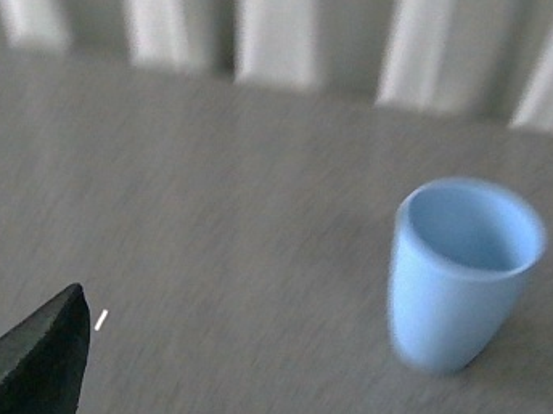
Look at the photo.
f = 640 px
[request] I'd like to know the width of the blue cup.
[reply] Around 7.1 centimetres
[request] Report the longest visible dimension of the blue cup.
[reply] Around 12.3 centimetres
